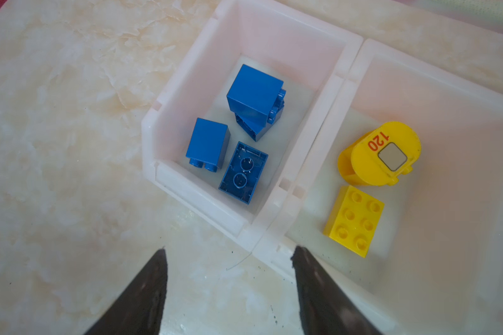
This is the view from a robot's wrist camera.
1. For the yellow brick at (356, 211) to be deleted by the crop, which half of the frame should be trimmed off, left or right?
right
2. If I'm looking into the lens and want the yellow brick at (356, 211) moved next to the blue lego at (243, 173), do I move it to my left or right?
right
3. Which has less clearance from the photo's top edge, the blue lego at (243, 173) or the blue brick at (256, 94)?
the blue brick
